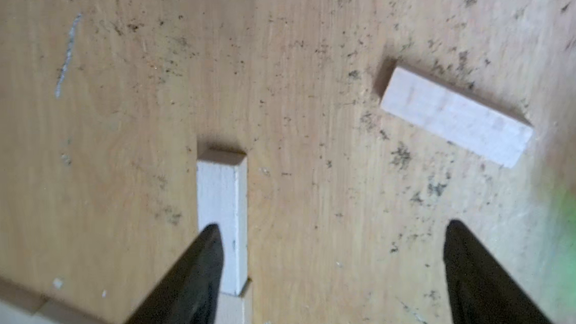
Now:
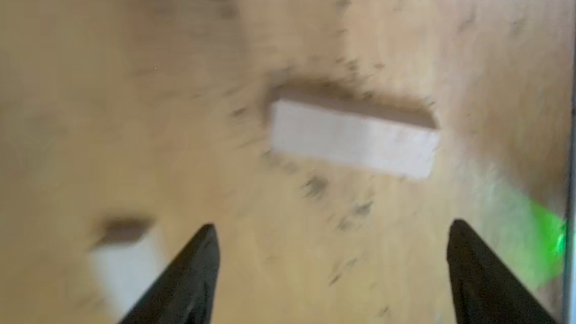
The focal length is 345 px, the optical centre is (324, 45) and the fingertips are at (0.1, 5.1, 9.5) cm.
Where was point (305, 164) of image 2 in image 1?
[397, 135]
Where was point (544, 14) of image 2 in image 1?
out of view
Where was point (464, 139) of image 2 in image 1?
[548, 146]
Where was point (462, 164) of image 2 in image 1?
[539, 168]
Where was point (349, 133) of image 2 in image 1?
[453, 110]
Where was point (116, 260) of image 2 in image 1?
[206, 179]
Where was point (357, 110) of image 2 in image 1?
[463, 93]
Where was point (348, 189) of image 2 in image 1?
[428, 167]
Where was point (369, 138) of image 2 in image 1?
[470, 120]
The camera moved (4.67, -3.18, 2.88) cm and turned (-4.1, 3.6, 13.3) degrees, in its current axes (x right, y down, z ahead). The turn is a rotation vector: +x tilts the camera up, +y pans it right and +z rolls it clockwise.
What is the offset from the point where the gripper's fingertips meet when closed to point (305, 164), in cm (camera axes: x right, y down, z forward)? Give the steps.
Same point in image 1: (397, 135)
Lens distortion: small
Corrected for the turn = (397, 135) rotated by (4.1, -3.6, -13.3) degrees = (389, 92)
Disparity in x = 389 - 305 = 84 px
Pixels from centre = 389 - 324 = 65 px
Depth = (focal length * move right - pixels from centre * move ahead) / disparity = (345 * 4.67 - 65 * 2.88) / 84 = (1611.15 - 187.2) / 84 = 1423.95 / 84 = 17.0 cm
Right of the camera ≈ -0.9 cm
Down from the camera ≈ 5.5 cm
Offset = (right, down, depth) - fingertips = (-0.9, 5.5, 17.0) - (0.1, 5.1, 9.5) = (-1.0, 0.4, 7.5) cm
Between the fingers? no
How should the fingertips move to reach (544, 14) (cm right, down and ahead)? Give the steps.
Same point in image 1: out of view, so can't triangulate
Depth by eye ≈ 14.3 cm
Right of the camera = (x - centre x) * depth / focal length = (544 - 324) * 14.3 / 345 = 9.1 cm
Down from the camera = (y - centre y) * depth / focal length = (14 - 45) * 14.3 / 345 = -1.3 cm
Offset = (right, down, depth) - fingertips = (9.1, -1.3, 14.3) - (0.1, 5.1, 9.5) = (9.0, -6.4, 4.8) cm
Between the fingers? no
